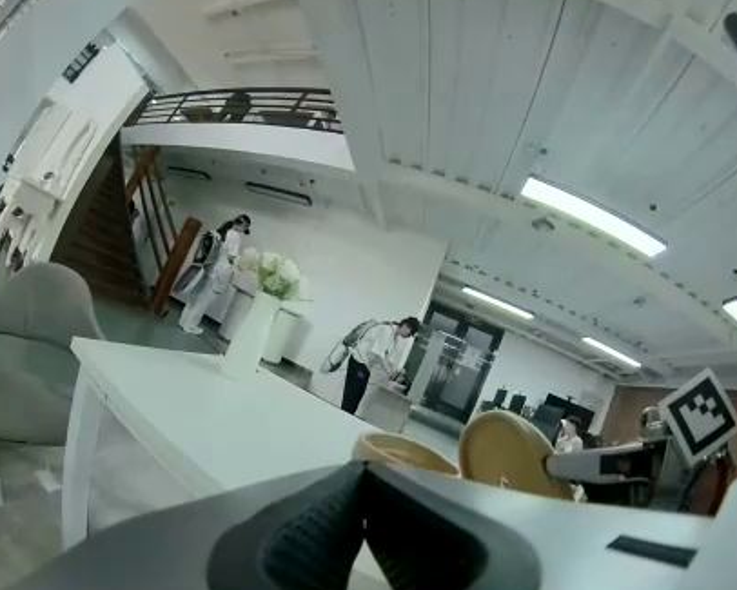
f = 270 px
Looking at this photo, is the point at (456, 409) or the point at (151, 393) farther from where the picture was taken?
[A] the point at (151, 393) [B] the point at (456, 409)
B
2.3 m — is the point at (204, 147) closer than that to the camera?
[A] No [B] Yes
A
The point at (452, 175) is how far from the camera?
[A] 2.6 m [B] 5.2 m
A
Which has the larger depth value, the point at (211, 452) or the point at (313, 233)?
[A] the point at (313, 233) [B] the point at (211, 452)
A
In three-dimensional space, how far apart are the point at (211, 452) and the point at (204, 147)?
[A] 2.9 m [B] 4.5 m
B
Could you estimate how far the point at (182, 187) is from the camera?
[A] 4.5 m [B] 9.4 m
A
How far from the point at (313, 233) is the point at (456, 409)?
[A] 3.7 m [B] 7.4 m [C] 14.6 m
A
